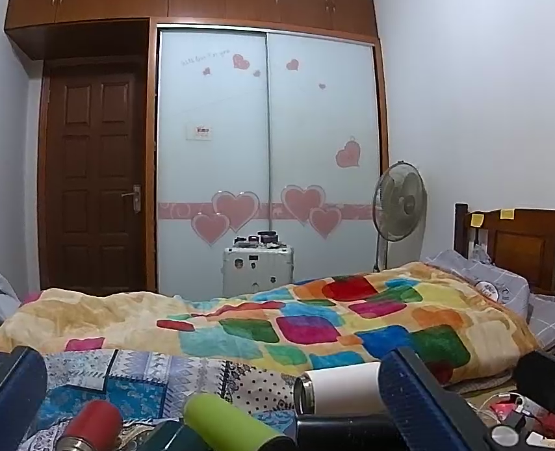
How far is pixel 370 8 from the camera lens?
259.9 centimetres

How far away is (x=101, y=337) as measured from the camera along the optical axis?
2.677 feet

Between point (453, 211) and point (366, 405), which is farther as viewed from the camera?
point (453, 211)

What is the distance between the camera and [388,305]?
3.966 feet

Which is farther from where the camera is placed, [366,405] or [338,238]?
[338,238]

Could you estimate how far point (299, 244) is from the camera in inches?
99.16

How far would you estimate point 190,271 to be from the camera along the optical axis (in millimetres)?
2372

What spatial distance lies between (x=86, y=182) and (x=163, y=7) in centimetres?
140.3

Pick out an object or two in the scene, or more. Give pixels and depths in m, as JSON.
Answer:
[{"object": "colourful blanket", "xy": [310, 324], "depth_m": 1.069}, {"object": "white tumbler", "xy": [338, 387], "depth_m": 0.506}, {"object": "red flask", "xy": [88, 438], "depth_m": 0.362}, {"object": "lime green tumbler", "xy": [239, 439], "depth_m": 0.396}, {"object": "black tumbler", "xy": [349, 439], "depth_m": 0.406}]

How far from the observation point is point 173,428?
38.3 centimetres

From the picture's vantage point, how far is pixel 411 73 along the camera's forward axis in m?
2.274

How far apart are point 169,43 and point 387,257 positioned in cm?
192.6

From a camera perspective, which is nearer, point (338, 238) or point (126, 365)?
point (126, 365)

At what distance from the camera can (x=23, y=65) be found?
238.9cm

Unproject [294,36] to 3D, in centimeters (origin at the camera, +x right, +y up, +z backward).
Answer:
(15.0, 126.4, -247.4)

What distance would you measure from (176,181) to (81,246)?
104.5 cm

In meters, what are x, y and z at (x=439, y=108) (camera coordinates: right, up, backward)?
(0.921, 0.646, -2.040)

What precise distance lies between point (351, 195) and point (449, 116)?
86.6cm
